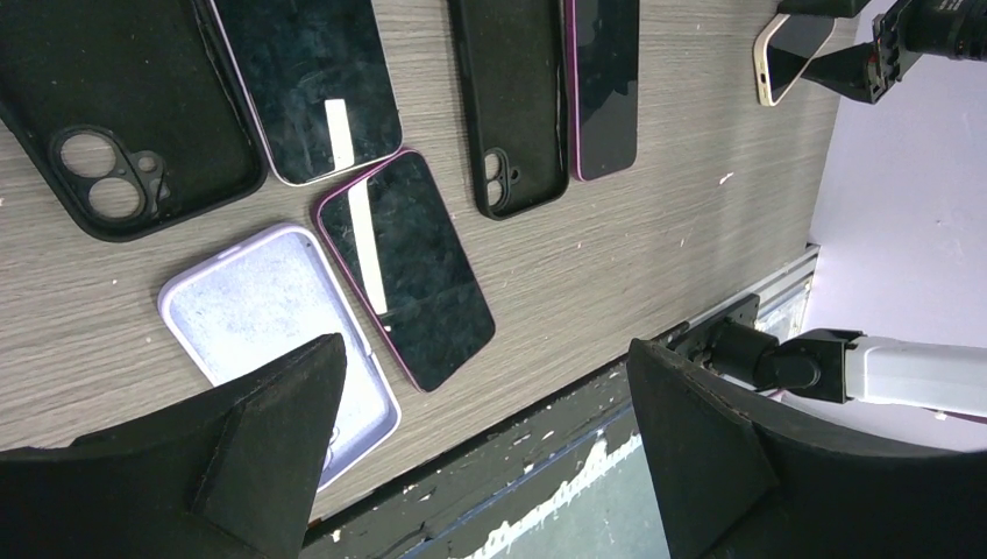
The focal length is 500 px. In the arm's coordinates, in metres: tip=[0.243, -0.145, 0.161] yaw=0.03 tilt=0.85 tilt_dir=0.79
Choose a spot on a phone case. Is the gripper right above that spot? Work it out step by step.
Phone case: at (114, 69)
Spot straight below the gripper: (305, 246)
Error right in the image ≈ -0.064 m
Error up in the image ≈ 0.080 m
Image right, in the arm's axes = (cos(yaw), sin(yaw)) = (cos(0.03), sin(0.03)) = (1.000, 0.030)
Image up, in the arm's axes = (-sin(yaw), cos(yaw)) = (-0.030, 1.000)
Move = error right * image right + error up * image up = -0.064 * (1.000, 0.030) + 0.080 * (-0.030, 1.000) = (-0.066, 0.078) m
Target = tip + move = (0.243, -0.145) + (-0.066, 0.078) = (0.177, -0.067) m
Length of the move = sqrt((-0.066)^2 + 0.078^2) = 0.102 m
Lined up (within 0.02 m)? 0.102 >= 0.02, so no
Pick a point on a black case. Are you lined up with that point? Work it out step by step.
Black case: at (505, 29)
Spot straight below the gripper: (305, 246)
Error right in the image ≈ 0.128 m
Error up in the image ≈ 0.110 m
Image right, in the arm's axes = (cos(yaw), sin(yaw)) = (cos(0.03), sin(0.03)) = (1.000, 0.030)
Image up, in the arm's axes = (-sin(yaw), cos(yaw)) = (-0.030, 1.000)
Move = error right * image right + error up * image up = 0.128 * (1.000, 0.030) + 0.110 * (-0.030, 1.000) = (0.125, 0.114) m
Target = tip + move = (0.243, -0.145) + (0.125, 0.114) = (0.368, -0.031) m
Length of the move = sqrt(0.125^2 + 0.114^2) = 0.169 m
Lined up (within 0.02 m)? 0.169 >= 0.02, so no
